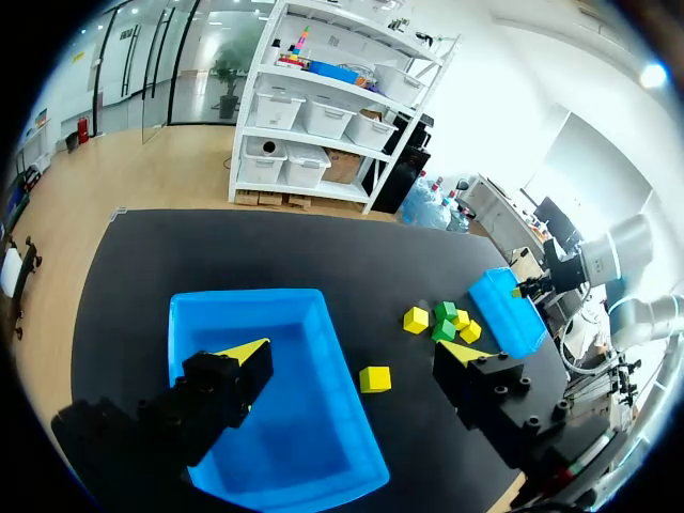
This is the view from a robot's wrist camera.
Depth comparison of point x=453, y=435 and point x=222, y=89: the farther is point x=222, y=89.
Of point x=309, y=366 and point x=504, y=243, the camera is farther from point x=504, y=243.
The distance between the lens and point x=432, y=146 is 218 cm.
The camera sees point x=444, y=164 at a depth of 239 cm.
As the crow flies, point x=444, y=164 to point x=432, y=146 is 32 cm.
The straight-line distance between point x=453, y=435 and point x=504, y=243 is 323 cm.
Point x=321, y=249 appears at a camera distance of 40 cm.
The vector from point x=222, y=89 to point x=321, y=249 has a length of 309 cm.
